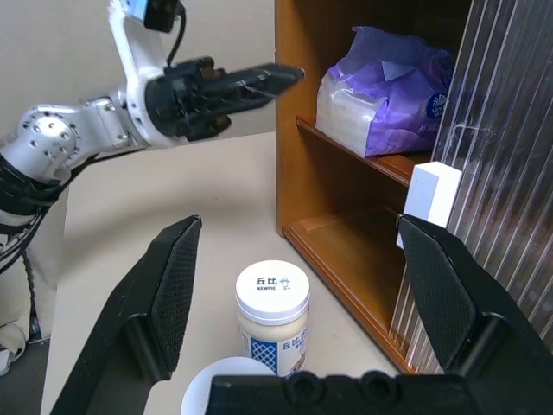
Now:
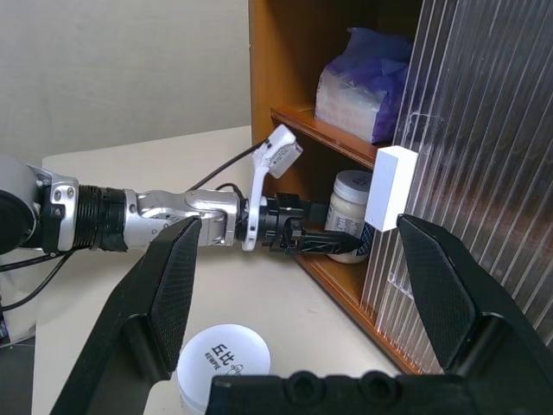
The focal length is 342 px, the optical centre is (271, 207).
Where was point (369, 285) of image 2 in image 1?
[400, 311]
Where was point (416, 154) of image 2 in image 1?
[459, 172]
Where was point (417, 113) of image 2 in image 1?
[462, 125]
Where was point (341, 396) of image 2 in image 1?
on the gripper
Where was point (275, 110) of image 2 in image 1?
[300, 118]
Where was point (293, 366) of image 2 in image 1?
hidden
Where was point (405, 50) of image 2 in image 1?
[446, 53]
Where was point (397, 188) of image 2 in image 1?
[436, 211]
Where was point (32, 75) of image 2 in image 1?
[65, 82]
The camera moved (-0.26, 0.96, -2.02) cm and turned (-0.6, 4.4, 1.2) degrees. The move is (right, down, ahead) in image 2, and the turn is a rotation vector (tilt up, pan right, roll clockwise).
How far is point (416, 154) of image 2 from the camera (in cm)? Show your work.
Same point in image 1: (459, 172)
Lens distortion: small
Corrected for the turn = (459, 172) rotated by (0.6, -4.4, -1.2) degrees = (426, 166)
Disparity in y = 166 − 154 = 12 px
Pixels from centre = 166 − 207 = -41 px
Depth = (focal length × move down − pixels from centre × move ahead) ÷ disparity = (342 × 0.96 − (-41) × (-2.02)) ÷ 12 = (328.32 − 82.82) ÷ 12 = 245.5 ÷ 12 = 20.5 cm
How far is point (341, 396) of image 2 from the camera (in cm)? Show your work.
Same point in image 1: it moves with the camera, so can't triangulate
Depth ≈ 6.1 cm
